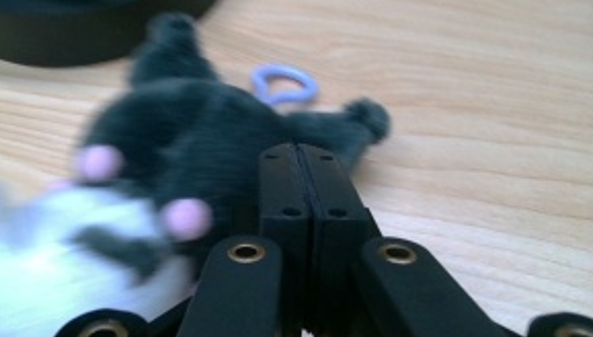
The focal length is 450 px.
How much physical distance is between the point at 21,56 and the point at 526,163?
0.728 ft

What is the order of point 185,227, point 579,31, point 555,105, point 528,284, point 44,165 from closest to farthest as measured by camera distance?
1. point 185,227
2. point 528,284
3. point 44,165
4. point 555,105
5. point 579,31

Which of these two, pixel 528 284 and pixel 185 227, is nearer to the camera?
pixel 185 227

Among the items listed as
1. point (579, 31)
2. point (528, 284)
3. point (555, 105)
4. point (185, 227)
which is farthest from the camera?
point (579, 31)

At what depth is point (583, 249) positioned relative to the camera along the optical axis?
0.515ft

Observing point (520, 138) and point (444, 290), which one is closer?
point (444, 290)

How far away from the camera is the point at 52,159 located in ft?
0.559

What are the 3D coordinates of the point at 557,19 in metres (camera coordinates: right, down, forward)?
(0.128, -0.074, 0.231)

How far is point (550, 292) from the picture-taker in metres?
0.147

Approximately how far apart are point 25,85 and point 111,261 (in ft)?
0.483

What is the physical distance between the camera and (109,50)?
199 millimetres

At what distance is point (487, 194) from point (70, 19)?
180mm

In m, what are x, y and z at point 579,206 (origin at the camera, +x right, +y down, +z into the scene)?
(0.100, 0.013, 0.167)

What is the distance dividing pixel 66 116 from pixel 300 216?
149 millimetres

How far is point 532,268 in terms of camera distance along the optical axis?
152 mm

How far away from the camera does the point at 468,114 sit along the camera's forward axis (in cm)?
19.2

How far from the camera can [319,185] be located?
0.089 meters

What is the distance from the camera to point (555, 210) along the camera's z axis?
165mm

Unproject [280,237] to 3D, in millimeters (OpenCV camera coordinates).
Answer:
(-3, 12, 78)

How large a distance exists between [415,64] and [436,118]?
0.033m

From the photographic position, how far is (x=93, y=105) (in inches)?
7.39

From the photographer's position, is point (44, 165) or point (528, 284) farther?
point (44, 165)

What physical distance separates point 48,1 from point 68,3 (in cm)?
1.3
